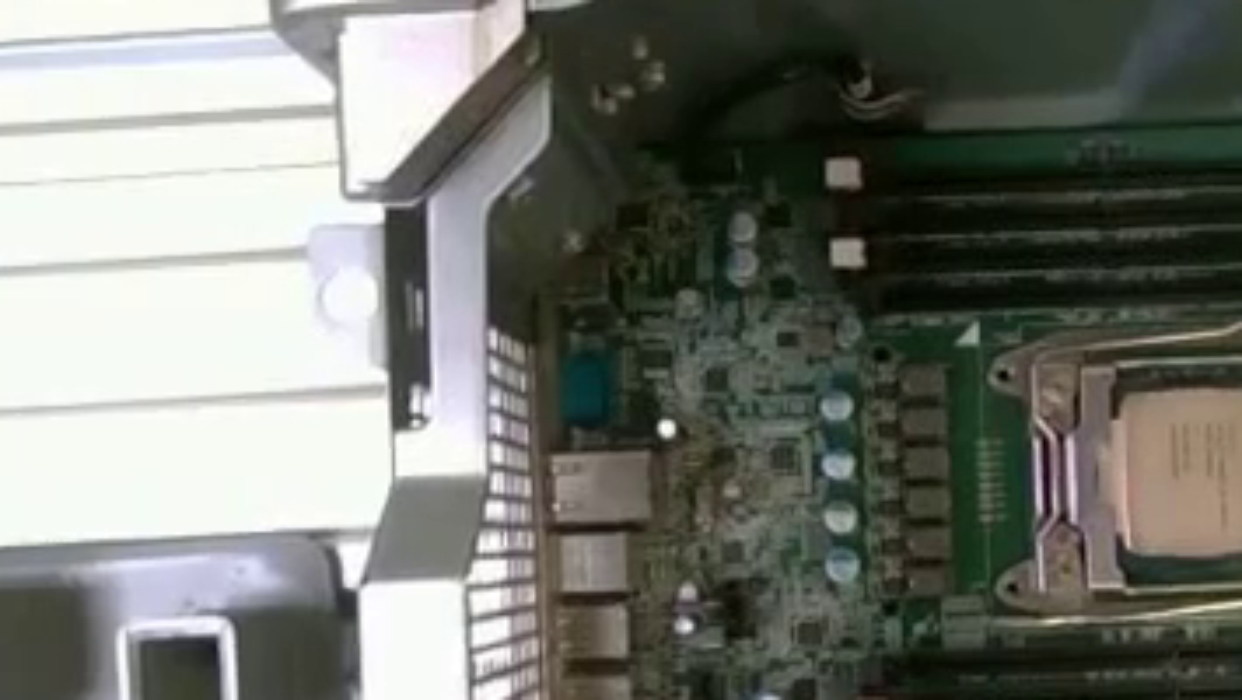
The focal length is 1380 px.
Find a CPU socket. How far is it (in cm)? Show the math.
Location: (1194, 446)
Edge pixels: (1184, 329), (1194, 612)
Size in the image = √((1194 − 1184)² + (612 − 329)²) = 283 px
Real size ≈ 7.3 cm
Depth = focal length × real size ÷ size in the image = 1380 × 7.3 ÷ 283 = 35.6 cm
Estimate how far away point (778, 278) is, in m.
0.360
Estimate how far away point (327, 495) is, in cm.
38.4
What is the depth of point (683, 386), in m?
0.361
